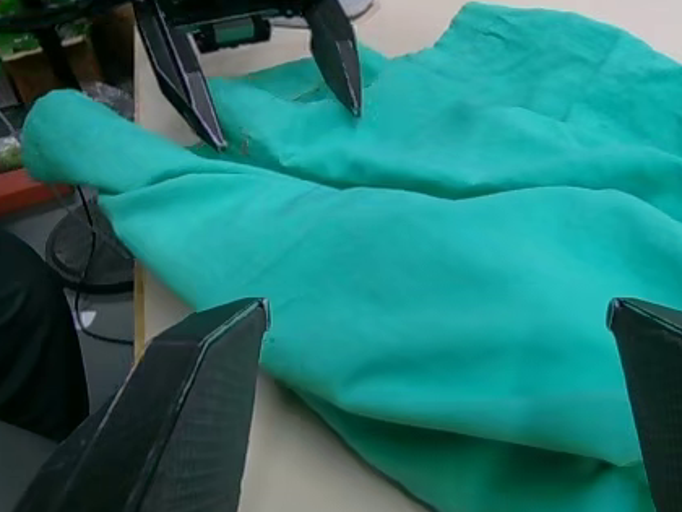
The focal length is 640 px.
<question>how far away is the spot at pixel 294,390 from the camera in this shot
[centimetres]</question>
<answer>~22.2 cm</answer>
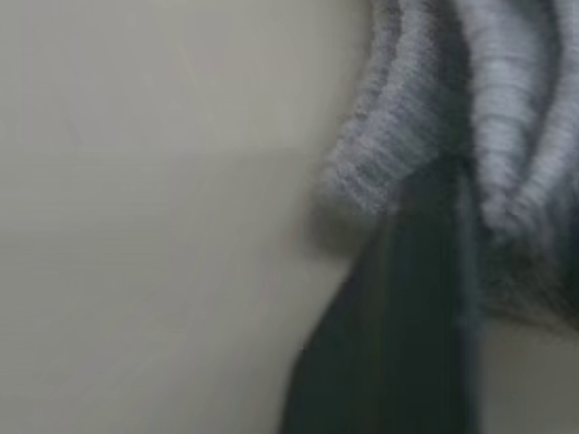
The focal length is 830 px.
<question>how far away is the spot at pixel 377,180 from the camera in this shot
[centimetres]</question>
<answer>~10.2 cm</answer>
